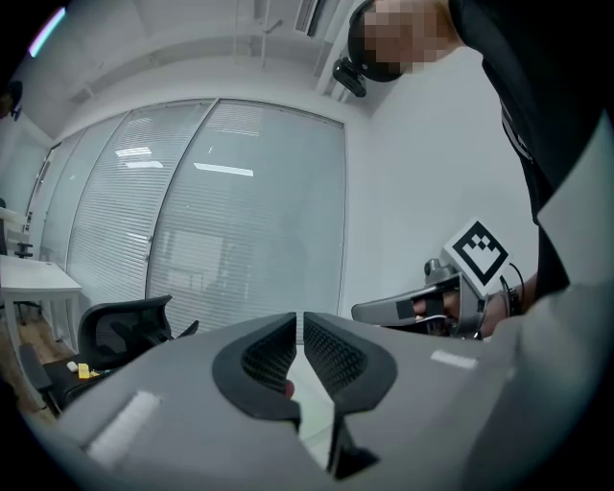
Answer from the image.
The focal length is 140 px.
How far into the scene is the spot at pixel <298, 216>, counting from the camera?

79.2 cm.

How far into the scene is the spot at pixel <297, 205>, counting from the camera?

79.8 cm.

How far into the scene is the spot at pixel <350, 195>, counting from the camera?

86.6 cm.

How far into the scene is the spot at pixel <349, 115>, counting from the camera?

101.9 cm.

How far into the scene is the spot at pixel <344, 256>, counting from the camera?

79.5 cm.

